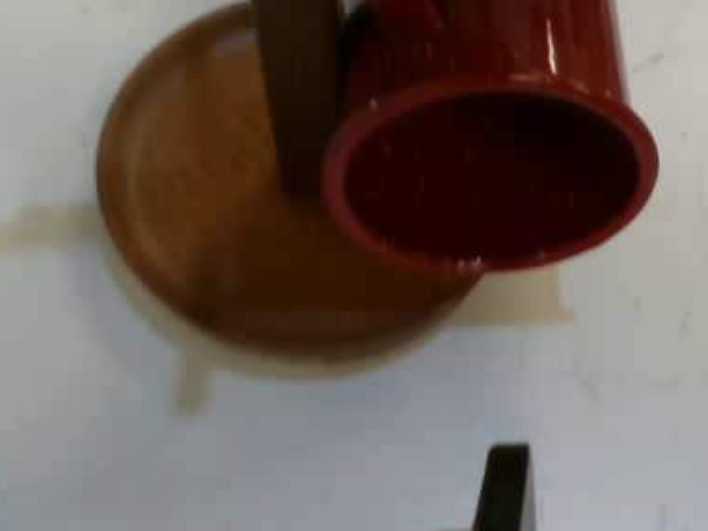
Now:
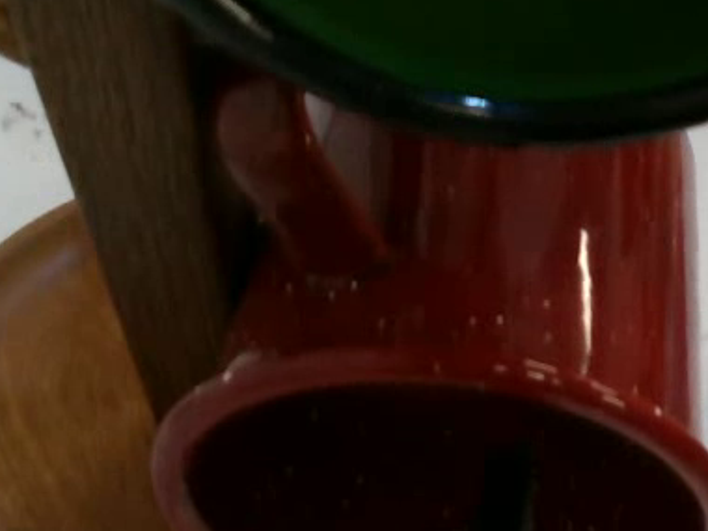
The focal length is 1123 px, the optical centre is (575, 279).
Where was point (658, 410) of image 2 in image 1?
[608, 93]
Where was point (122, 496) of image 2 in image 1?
[261, 223]
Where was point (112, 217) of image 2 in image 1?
[276, 25]
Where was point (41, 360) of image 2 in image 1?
[182, 144]
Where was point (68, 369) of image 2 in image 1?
[201, 148]
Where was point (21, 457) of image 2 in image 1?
[188, 207]
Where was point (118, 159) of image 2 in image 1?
out of view
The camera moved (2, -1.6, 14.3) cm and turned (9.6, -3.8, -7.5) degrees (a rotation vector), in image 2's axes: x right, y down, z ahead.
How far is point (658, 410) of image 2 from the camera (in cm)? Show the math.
Match in image 1: (608, 93)
Lens distortion: small
Corrected for the turn = (608, 93) rotated by (-9.6, 3.8, 7.5) degrees = (693, 293)
Parallax in y = 293 − 410 = -117 px
Pixels from centre = 293 − 279 = 14 px
Depth = (focal length × move down − pixels from centre × move ahead) ÷ parallax = (1123 × (-1.6) − 14 × 14.3) ÷ (-117) = (-1796.8 − 200.2) ÷ (-117) = -1997 ÷ (-117) = 17.1 cm
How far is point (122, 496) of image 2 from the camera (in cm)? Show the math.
Match in image 1: (261, 223)
Lens distortion: small
Corrected for the turn = (261, 223) rotated by (-9.6, 3.8, 7.5) degrees = (337, 375)
Parallax in x = 337 − 122 = 215 px
Pixels from centre = 337 − 575 = -238 px
Depth = (focal length × move right − pixels from centre × move ahead) ÷ parallax = (1123 × 2 − (-238) × 14.3) ÷ 215 = (2246 − (-3403.4)) ÷ 215 = 5649.4 ÷ 215 = 26.3 cm
